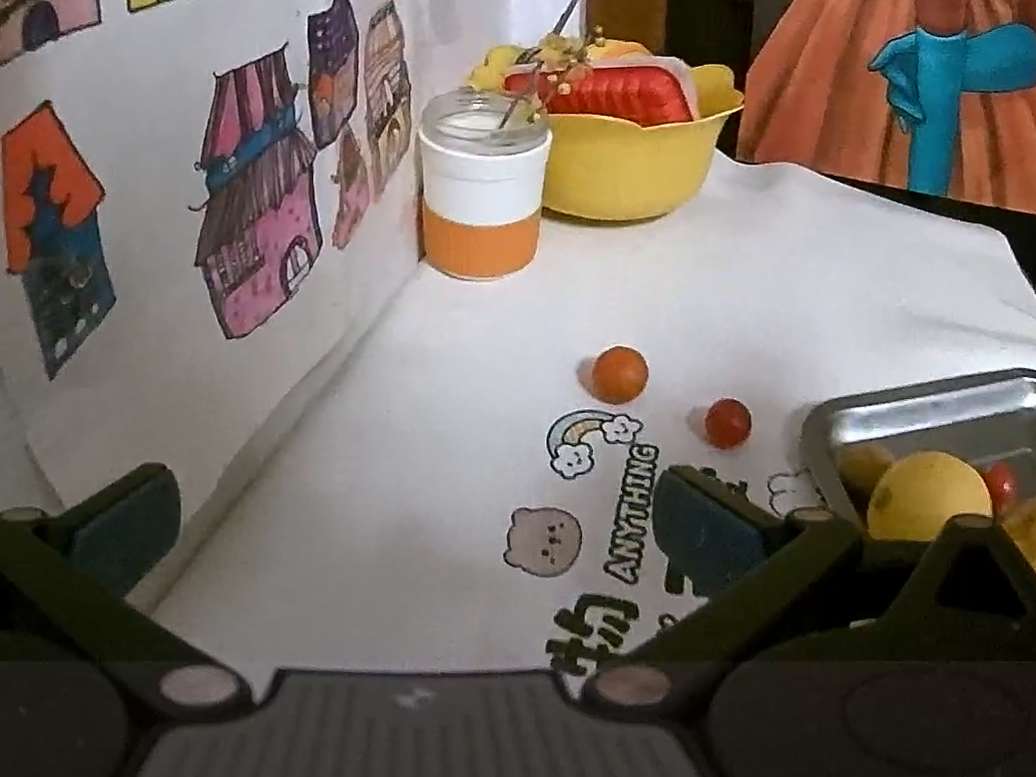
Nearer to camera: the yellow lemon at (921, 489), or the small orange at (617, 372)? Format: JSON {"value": "yellow lemon"}
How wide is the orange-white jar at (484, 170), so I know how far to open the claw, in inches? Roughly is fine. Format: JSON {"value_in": 3}
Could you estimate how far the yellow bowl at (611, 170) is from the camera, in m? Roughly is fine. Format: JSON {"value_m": 0.50}
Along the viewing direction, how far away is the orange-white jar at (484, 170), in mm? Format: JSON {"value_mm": 440}
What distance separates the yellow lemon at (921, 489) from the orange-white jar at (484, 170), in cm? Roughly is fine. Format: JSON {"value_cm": 30}
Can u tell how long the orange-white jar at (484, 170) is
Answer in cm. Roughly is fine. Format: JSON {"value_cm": 12}
